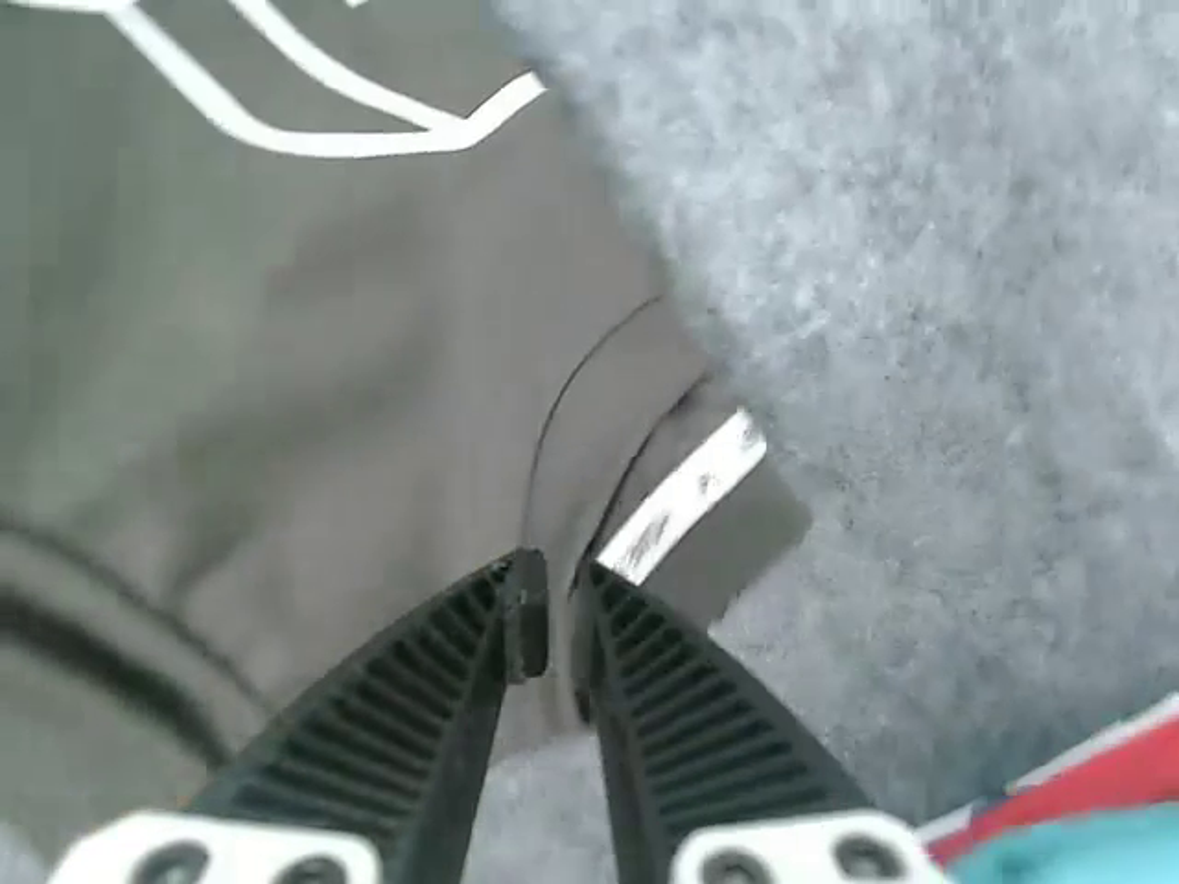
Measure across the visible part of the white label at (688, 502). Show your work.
Physical size ≈ 1.2 cm
Opposite edges: (664, 479), (702, 516)
Size in pixels = sqrt((702 - 664)^2 + (516 - 479)^2) = 53 px
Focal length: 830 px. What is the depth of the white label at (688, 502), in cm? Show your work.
Depth = focal length * physical size / size in pixels = 830 * 1.2 / 53 = 18.8 cm
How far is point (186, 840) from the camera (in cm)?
7.2
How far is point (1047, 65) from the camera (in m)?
0.198
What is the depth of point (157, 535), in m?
0.189
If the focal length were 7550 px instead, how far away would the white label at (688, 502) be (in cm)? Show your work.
Depth = focal length * physical size / size in pixels = 7550 * 1.2 / 53 = 170.9 cm
